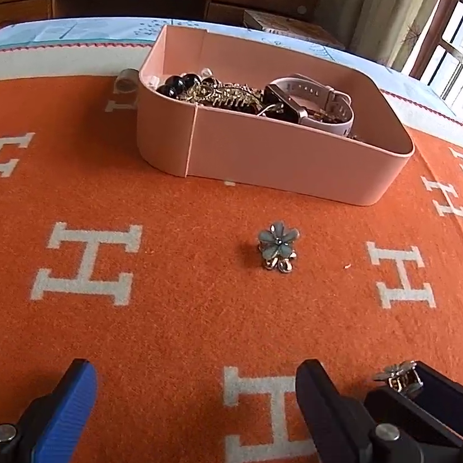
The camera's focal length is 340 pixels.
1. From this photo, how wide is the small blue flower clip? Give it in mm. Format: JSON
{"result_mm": 19}
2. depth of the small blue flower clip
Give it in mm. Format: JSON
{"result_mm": 163}
